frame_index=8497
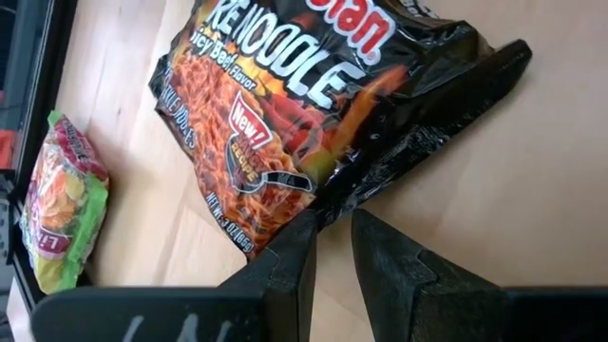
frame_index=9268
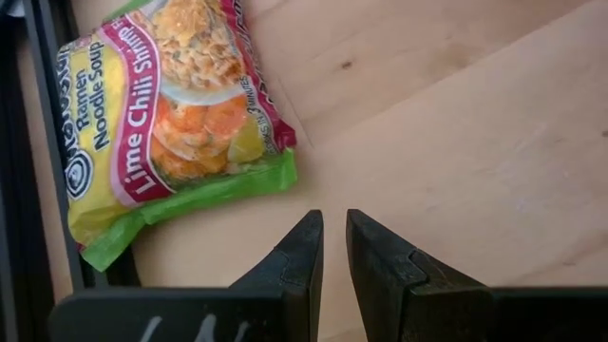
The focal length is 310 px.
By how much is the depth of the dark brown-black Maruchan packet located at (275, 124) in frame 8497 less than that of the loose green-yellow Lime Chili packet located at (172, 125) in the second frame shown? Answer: 2.3cm.
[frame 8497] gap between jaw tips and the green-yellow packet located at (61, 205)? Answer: 22.9cm.
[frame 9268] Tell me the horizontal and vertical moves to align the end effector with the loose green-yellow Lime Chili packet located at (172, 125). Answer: Left 6.7cm, then up 3.1cm.
